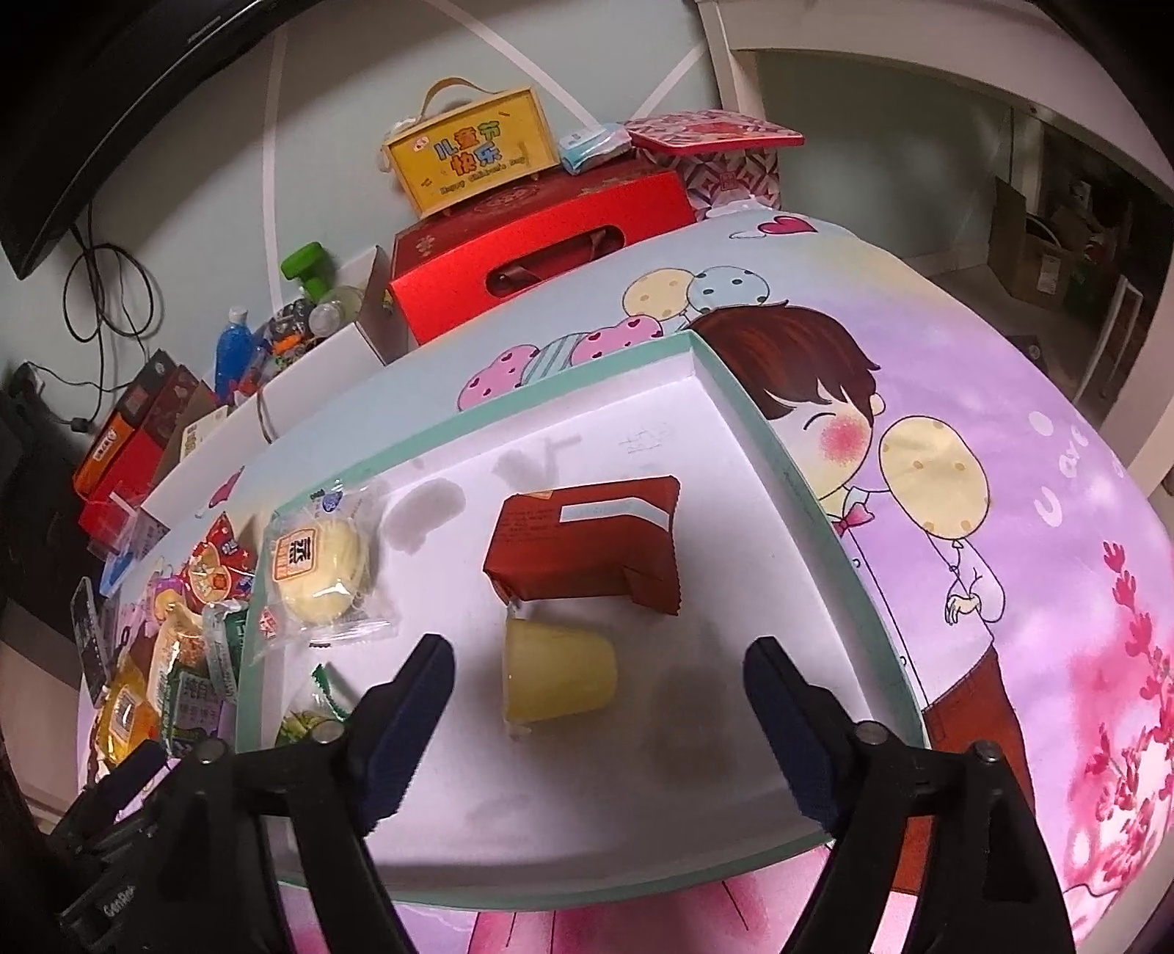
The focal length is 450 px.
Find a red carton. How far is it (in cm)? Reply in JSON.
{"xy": [596, 538], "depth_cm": 17.2}
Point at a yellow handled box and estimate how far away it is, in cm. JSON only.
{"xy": [458, 153], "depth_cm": 41.4}
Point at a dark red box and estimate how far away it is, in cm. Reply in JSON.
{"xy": [462, 263], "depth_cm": 39.0}
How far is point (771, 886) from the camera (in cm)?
10.6
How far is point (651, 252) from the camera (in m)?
0.33
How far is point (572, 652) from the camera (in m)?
0.15
